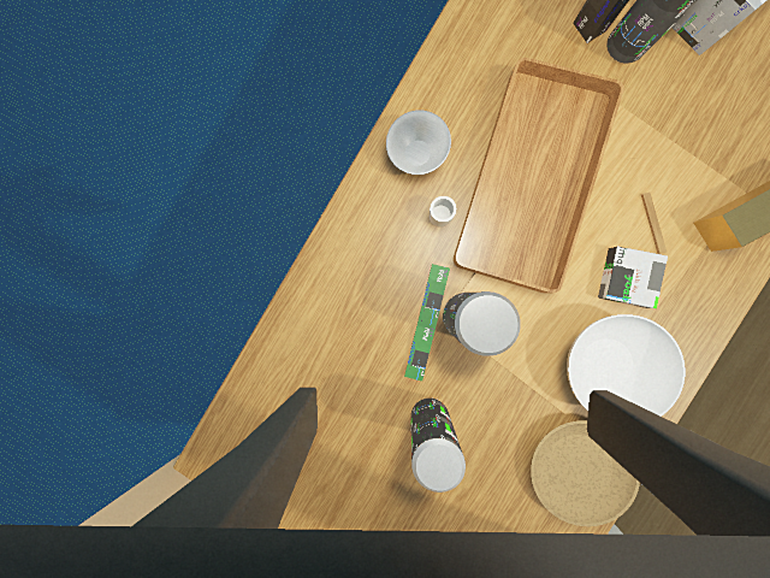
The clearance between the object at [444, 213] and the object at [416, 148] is 0.035 meters.
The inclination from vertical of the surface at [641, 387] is 53°.
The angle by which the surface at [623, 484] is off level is 34°.
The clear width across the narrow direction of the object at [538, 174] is 0.133 meters.
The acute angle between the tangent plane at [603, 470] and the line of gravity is 90°.
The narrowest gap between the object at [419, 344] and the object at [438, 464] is 0.024 meters.
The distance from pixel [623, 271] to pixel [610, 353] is 0.109 meters.
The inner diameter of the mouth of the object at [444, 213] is 0.027 meters.
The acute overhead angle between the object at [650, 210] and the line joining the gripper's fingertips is 75°.
